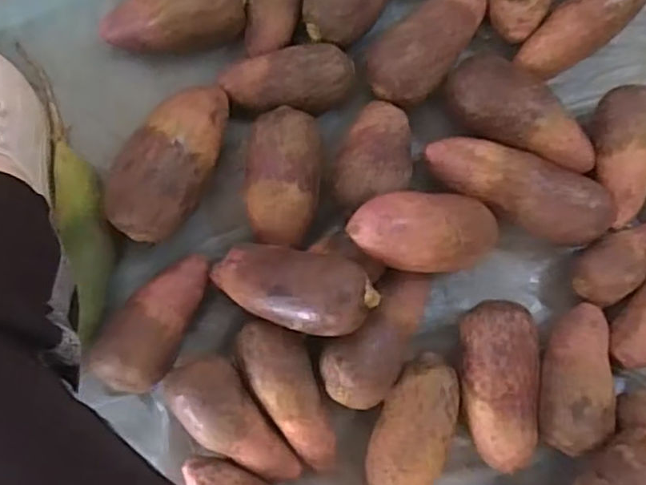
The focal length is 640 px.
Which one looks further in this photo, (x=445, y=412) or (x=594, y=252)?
(x=594, y=252)

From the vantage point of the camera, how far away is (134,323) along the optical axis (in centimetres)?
54.8

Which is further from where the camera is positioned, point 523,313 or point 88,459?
point 523,313

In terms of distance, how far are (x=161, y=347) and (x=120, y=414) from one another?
0.11 meters

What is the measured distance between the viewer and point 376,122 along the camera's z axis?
609mm

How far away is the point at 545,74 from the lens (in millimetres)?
653

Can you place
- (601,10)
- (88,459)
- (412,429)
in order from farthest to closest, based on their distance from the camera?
(601,10) > (412,429) > (88,459)

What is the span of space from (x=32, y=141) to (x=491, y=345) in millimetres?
468

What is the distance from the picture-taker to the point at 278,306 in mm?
540

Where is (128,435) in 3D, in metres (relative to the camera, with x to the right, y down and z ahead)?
(-0.190, 0.188, 0.613)

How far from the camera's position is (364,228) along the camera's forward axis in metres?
0.53

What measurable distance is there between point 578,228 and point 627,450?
0.653ft

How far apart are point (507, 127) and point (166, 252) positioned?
35.5 centimetres

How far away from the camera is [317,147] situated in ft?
1.96

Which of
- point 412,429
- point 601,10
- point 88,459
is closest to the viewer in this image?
point 88,459

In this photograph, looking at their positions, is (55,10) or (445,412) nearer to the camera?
(445,412)

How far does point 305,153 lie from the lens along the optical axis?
58.6 cm

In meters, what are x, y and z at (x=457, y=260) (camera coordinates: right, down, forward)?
(0.120, 0.016, 0.576)

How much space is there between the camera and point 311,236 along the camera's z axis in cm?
64.2

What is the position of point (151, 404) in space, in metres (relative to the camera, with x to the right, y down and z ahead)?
(-0.163, 0.154, 0.600)

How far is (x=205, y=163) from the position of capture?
0.58 meters

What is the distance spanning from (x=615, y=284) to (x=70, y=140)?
0.55 metres

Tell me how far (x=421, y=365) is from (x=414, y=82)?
10.62 inches
